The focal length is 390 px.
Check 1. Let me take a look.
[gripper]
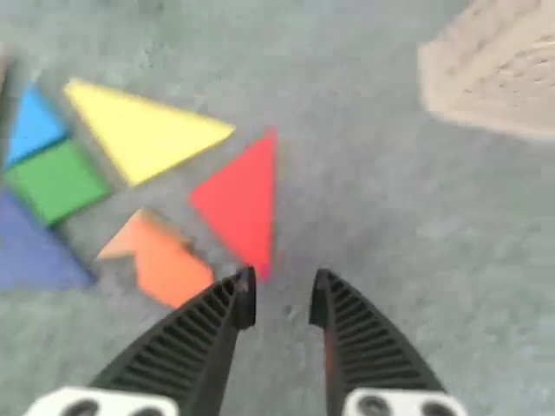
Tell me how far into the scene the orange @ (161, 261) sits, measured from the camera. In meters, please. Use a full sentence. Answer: In camera coordinates, the orange @ (161, 261) has a depth of 0.212 m.
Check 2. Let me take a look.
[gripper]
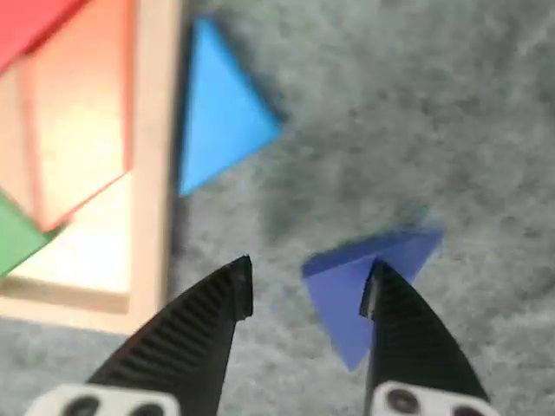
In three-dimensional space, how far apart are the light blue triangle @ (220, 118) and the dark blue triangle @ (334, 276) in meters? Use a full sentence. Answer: The distance separating the light blue triangle @ (220, 118) and the dark blue triangle @ (334, 276) is roughly 0.062 m.
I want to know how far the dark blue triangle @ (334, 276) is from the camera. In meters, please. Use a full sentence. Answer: The range from the camera to the dark blue triangle @ (334, 276) is 0.129 m.
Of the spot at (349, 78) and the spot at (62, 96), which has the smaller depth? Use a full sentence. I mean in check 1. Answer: The nearer to the camera, of the spot at (349, 78) and the spot at (62, 96), is the spot at (62, 96).
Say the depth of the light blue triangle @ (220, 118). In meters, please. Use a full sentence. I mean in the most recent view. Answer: The distance between the lens and the light blue triangle @ (220, 118) is 0.105 m.
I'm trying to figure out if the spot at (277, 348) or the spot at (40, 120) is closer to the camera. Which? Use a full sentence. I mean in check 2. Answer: Comparing the spot at (277, 348) and the spot at (40, 120), the smaller distance from the camera belongs to the spot at (40, 120).
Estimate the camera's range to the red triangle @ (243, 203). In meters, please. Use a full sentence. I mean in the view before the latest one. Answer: From where the picture was taken, the red triangle @ (243, 203) is about 0.233 m away.
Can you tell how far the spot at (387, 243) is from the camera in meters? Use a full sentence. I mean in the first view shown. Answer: The scene depth at the spot at (387, 243) is 0.258 m.
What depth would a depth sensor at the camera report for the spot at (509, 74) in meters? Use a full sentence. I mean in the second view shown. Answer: Relative to the camera, the spot at (509, 74) sits at a depth of 0.106 m.
